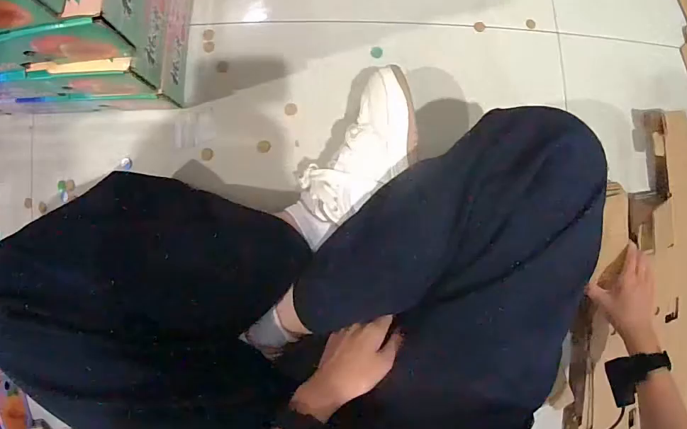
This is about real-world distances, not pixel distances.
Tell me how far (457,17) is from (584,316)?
475 millimetres

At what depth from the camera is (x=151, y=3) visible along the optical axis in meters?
0.37

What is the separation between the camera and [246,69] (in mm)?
530

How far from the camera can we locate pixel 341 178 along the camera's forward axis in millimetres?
471

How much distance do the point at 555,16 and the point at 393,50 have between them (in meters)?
0.27

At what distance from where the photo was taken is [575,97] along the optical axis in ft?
1.88

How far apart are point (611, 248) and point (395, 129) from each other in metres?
0.37

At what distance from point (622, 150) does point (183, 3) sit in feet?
2.24

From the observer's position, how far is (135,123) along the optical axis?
20.57 inches

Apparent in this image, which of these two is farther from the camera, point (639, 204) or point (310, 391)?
point (639, 204)

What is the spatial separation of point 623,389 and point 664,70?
0.55 m

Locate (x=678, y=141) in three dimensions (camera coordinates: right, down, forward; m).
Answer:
(0.540, -0.098, 0.547)

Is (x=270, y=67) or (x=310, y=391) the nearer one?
(x=310, y=391)

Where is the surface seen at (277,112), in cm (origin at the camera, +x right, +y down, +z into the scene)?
(-8.6, -12.6, 54.0)

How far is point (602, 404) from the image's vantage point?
0.53m

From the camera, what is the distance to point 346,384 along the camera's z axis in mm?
426

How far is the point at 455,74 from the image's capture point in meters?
0.56

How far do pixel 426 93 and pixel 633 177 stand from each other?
369 millimetres

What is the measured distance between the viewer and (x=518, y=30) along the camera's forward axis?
0.56 meters

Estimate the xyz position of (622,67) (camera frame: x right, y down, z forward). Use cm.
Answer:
(45.6, -23.0, 57.7)
